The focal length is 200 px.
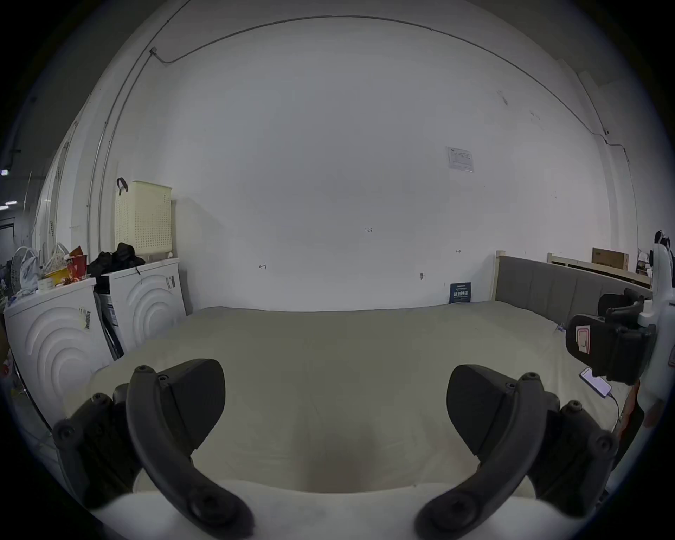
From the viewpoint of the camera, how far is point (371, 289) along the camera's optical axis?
117.5 cm

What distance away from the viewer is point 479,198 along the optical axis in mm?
1091

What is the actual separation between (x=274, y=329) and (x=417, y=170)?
1209 mm

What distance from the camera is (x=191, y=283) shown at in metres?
1.169

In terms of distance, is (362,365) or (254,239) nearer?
(362,365)

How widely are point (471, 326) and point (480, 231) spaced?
2.361ft

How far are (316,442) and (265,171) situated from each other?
4.227 feet

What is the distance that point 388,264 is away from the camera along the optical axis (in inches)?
45.51

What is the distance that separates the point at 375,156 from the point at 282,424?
51.38 inches

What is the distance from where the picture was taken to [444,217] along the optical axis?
111.4cm

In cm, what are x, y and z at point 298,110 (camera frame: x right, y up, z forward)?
(-25.6, 103.3, 100.1)

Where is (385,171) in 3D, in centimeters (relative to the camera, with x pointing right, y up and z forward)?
(28.1, 59.1, 107.4)

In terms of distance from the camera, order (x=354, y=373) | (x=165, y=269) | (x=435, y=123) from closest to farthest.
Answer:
(x=354, y=373) < (x=165, y=269) < (x=435, y=123)

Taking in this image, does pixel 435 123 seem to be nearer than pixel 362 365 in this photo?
No

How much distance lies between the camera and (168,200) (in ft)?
3.175

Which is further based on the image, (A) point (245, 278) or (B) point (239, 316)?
(A) point (245, 278)

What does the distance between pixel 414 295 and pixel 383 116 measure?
46.17 inches

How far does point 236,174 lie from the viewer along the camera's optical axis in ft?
3.500

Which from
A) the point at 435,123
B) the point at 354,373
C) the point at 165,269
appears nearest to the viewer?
the point at 354,373

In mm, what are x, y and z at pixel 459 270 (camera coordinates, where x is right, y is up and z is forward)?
(800, 2, 1164)

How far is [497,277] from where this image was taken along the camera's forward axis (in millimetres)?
1076

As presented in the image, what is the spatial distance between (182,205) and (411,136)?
5.325 ft

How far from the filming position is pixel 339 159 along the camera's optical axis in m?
1.063
